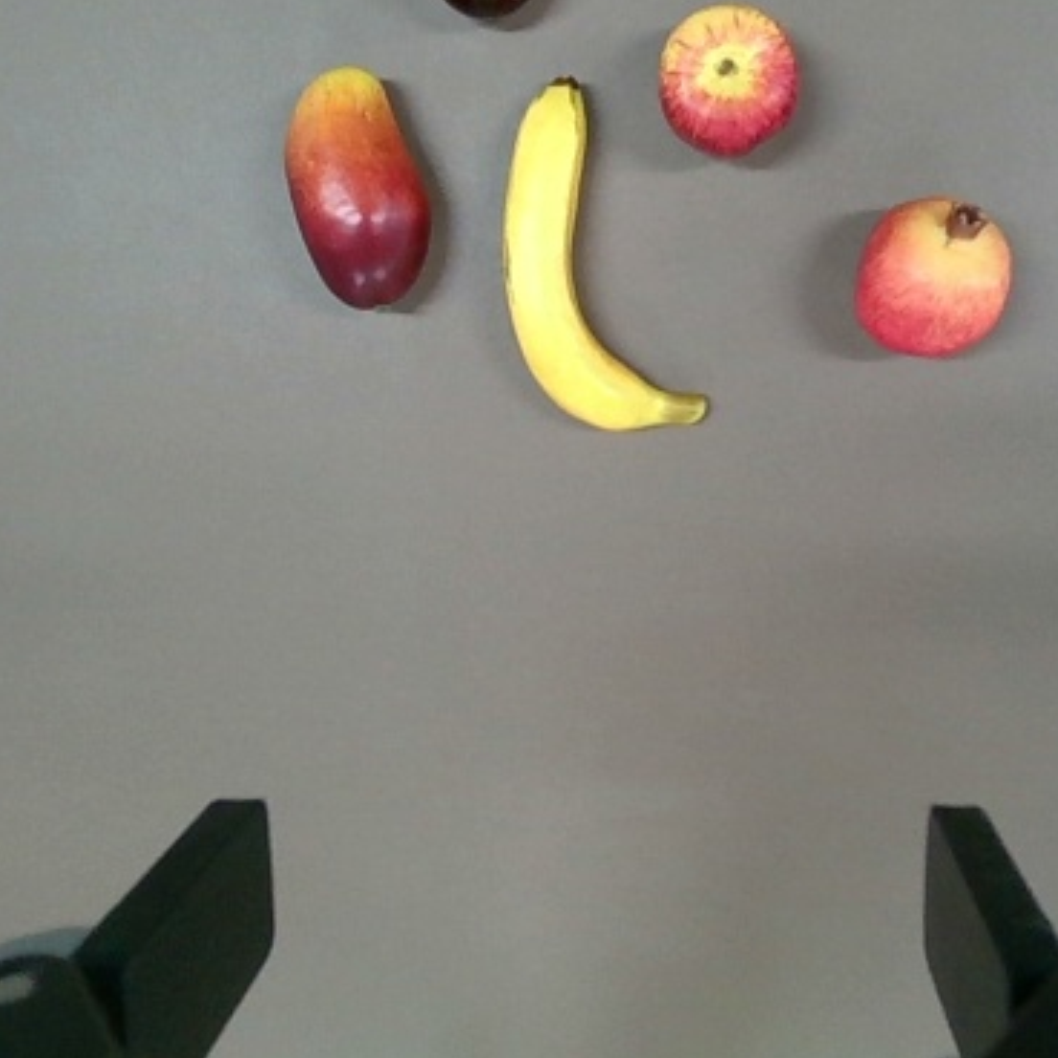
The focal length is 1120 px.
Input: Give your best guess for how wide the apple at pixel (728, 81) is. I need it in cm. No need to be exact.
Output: Roughly 7cm
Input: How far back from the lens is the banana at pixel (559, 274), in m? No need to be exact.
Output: Roughly 0.57m
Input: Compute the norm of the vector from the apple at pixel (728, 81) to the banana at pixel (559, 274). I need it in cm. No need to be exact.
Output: Roughly 13cm
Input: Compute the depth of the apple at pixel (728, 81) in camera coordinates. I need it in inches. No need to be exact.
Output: Roughly 21in
